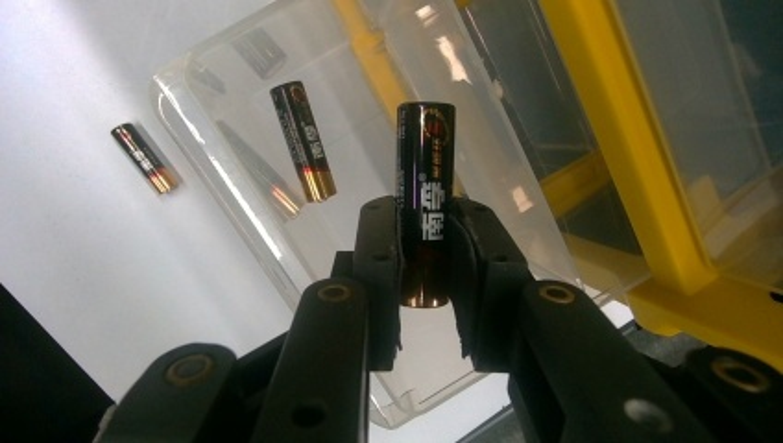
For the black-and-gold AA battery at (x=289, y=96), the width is 0.5 inches.
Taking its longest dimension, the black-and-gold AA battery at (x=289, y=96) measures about 1.9 inches.
